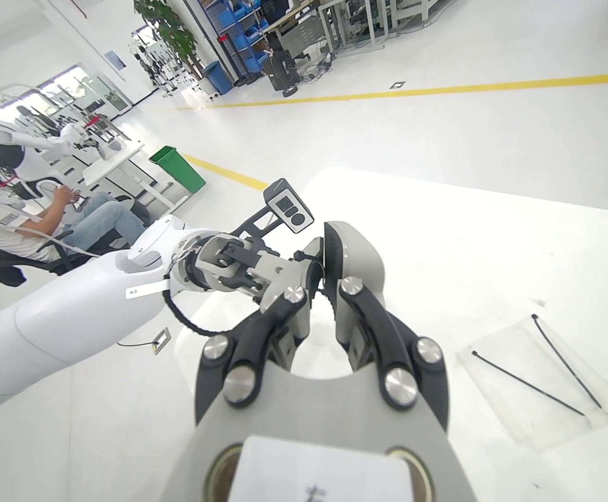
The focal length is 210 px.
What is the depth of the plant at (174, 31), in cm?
420.0
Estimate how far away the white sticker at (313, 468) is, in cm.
4.3
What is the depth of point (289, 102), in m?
3.073
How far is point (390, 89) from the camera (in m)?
2.200
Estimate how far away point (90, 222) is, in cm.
160.5
